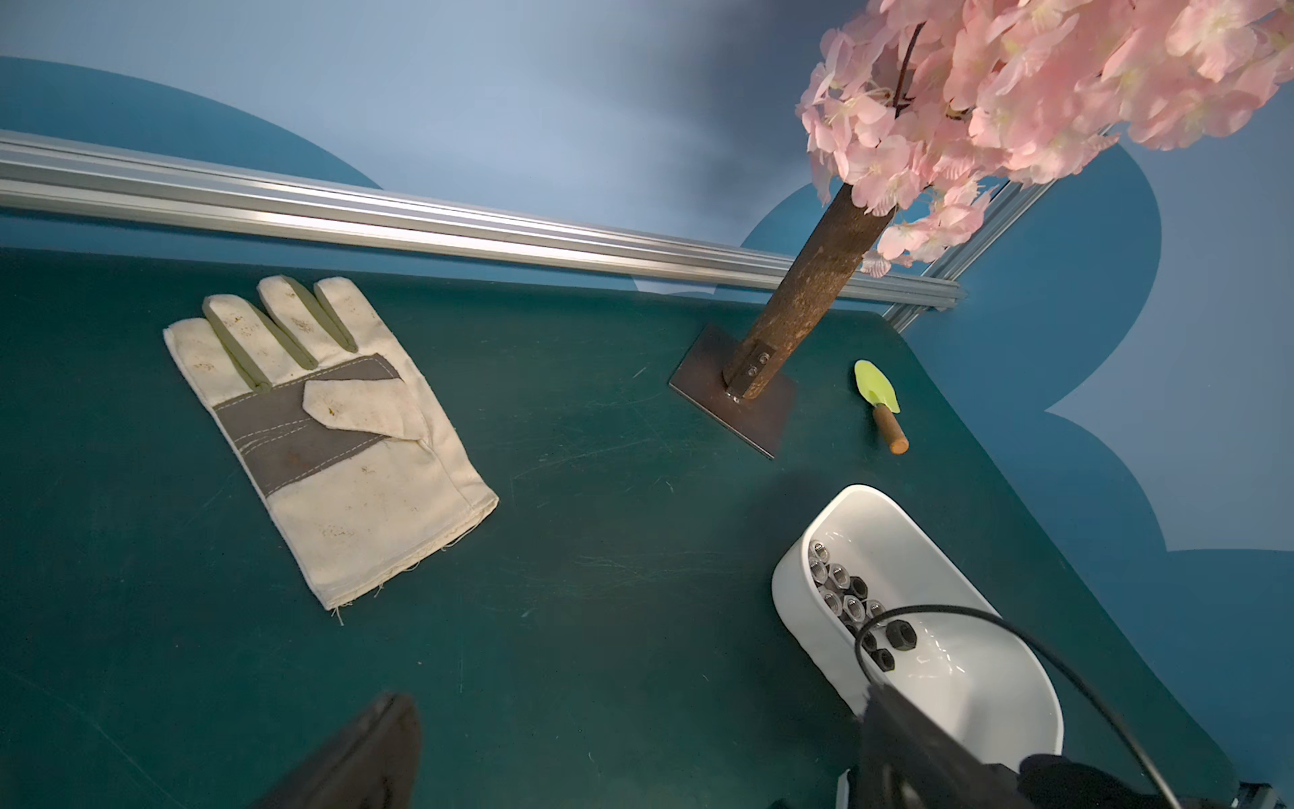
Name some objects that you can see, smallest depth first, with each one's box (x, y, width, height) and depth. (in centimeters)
- pink artificial blossom tree: [798, 0, 496, 276]; 28.4 cm
- white work glove: [164, 276, 334, 334]; 32.3 cm
- white plastic bin: [772, 485, 292, 284]; 42.5 cm
- green toy trowel: [854, 360, 55, 95]; 62.2 cm

